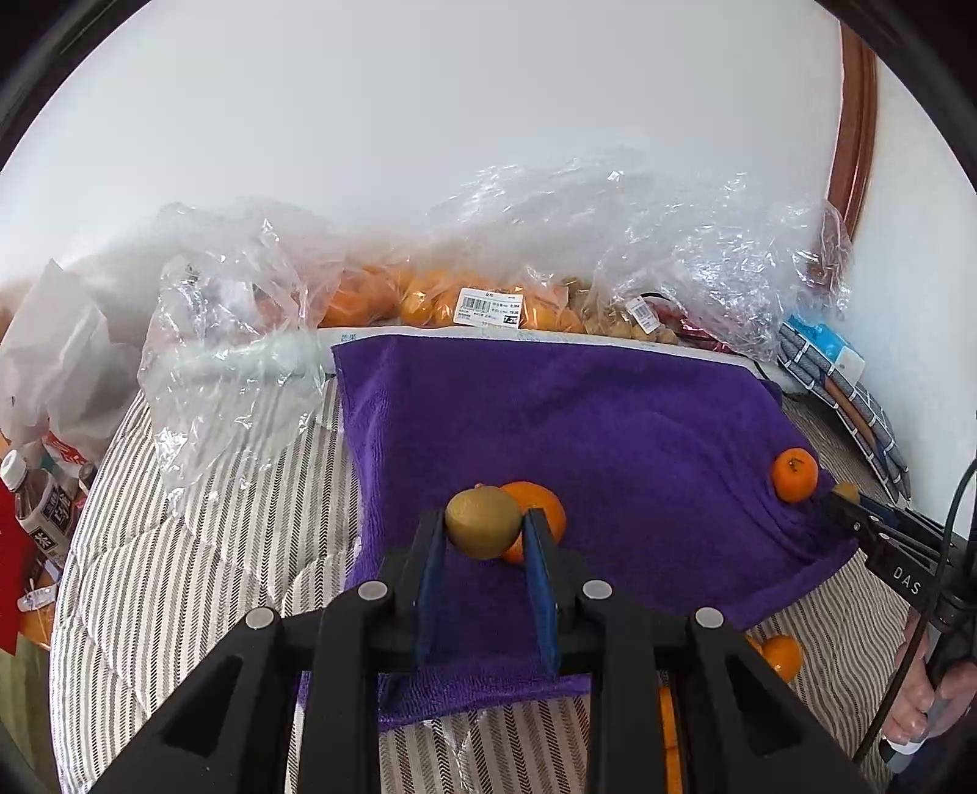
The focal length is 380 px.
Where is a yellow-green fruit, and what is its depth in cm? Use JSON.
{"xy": [483, 519], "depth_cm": 11.0}
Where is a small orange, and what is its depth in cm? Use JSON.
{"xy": [795, 467], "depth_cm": 20.6}
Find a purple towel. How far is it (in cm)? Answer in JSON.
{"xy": [656, 451], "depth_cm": 24.2}
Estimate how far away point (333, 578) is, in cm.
16.0
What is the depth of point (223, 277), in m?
0.20
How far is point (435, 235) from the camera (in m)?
0.33
